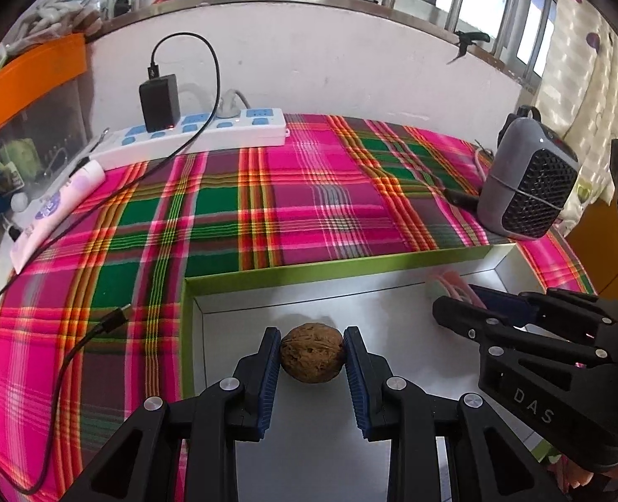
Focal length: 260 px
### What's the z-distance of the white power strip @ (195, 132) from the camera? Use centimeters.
24.6 cm or so.

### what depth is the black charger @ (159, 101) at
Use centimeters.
Somewhere near 21.9 cm.

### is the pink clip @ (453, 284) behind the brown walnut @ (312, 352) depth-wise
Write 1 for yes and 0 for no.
1

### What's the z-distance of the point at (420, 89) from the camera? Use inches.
About 15.4 in.

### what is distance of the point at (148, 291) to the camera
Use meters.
Depth: 0.142 m.

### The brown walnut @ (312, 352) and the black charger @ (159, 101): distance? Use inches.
Roughly 11.7 in.

